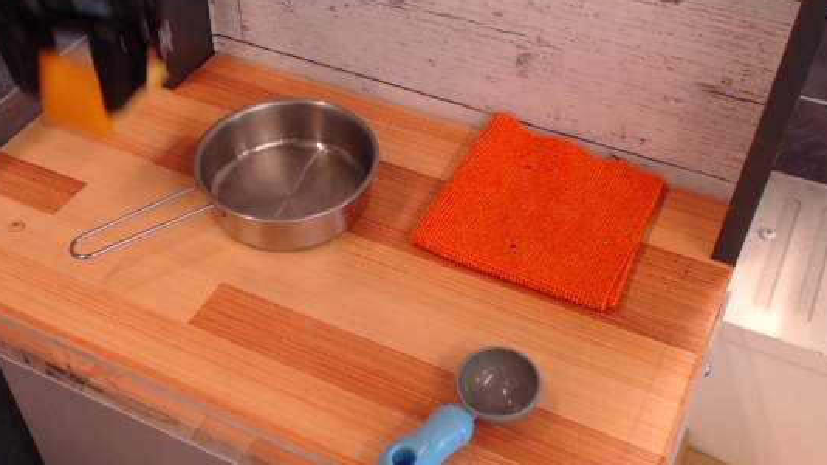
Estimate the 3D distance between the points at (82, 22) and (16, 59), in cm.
4.4
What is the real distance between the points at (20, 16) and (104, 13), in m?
0.042
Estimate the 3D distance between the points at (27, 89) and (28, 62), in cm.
1.4
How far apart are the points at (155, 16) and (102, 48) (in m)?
0.029
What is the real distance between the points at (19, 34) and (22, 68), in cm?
1.7
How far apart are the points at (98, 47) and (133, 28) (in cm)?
1.8
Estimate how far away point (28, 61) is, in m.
0.458
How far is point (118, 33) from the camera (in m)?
0.419
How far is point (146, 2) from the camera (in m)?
0.410
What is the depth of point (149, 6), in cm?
41.1
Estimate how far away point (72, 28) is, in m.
0.437
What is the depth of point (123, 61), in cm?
42.9
